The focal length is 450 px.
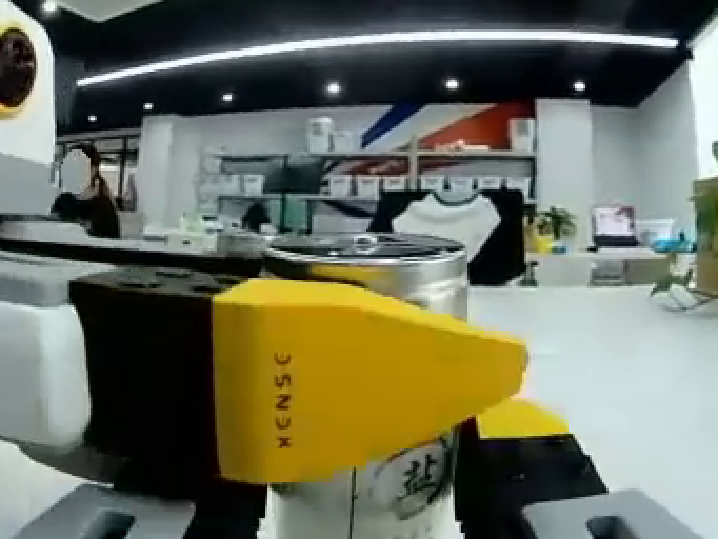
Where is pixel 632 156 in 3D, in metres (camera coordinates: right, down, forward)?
(3.288, -1.222, 4.462)

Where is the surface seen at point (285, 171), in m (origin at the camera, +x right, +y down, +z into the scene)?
(-0.679, -0.888, 3.959)

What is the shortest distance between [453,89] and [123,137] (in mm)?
4343

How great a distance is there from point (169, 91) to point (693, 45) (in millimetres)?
6155

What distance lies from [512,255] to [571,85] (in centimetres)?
475.4

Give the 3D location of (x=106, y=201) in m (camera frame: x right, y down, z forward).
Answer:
(-1.237, -0.292, 1.904)

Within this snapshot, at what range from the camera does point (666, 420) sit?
0.249 metres

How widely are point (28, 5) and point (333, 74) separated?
3560 millimetres

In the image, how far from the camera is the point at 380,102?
17.722ft

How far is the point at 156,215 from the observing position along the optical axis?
16.690 feet

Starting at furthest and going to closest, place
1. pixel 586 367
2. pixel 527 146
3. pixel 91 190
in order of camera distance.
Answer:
pixel 527 146
pixel 91 190
pixel 586 367

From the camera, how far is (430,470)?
9.0 centimetres

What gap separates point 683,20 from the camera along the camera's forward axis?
111.61 inches

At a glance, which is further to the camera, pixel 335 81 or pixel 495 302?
pixel 335 81

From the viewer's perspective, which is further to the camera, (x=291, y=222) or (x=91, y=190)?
(x=291, y=222)

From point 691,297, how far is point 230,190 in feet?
17.601

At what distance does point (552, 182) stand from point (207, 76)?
4.341 meters

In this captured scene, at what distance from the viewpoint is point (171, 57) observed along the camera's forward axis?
428.3 centimetres

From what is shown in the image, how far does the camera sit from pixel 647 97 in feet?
13.538

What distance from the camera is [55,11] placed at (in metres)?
2.985

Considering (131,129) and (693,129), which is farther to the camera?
(131,129)

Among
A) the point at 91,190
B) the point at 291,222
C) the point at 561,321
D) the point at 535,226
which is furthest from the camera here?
the point at 291,222

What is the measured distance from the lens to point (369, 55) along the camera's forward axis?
4420 millimetres
